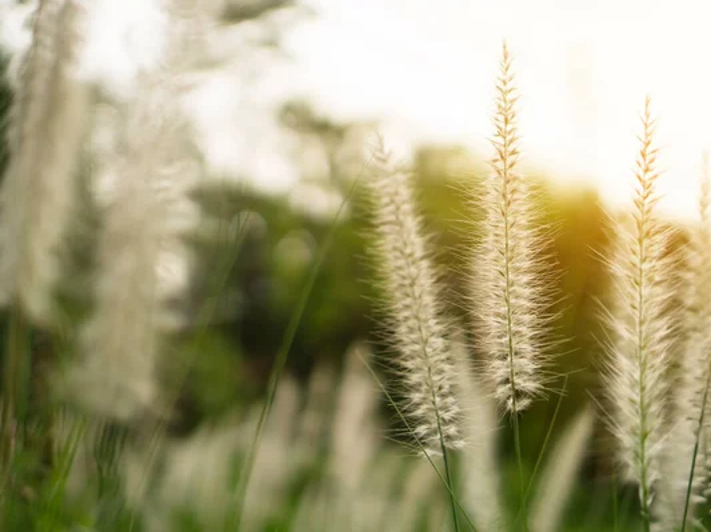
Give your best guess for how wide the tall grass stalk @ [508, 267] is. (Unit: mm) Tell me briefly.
Around 31 mm, I'd say.
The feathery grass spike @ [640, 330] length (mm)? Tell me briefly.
174 mm.
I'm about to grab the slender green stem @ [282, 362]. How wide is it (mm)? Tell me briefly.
My estimate is 4 mm.
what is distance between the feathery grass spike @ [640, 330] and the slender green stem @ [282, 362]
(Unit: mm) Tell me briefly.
About 148 mm.
